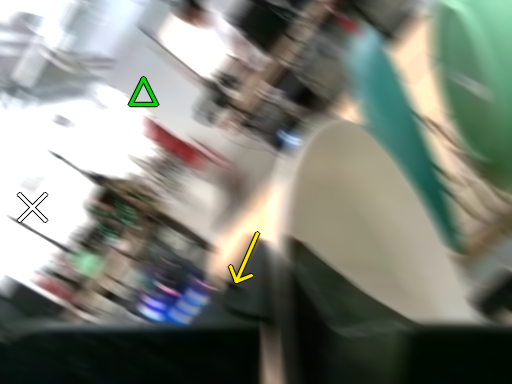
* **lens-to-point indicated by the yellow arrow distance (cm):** 7
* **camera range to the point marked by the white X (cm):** 364
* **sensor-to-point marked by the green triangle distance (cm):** 480
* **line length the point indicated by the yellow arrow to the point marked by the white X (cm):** 432
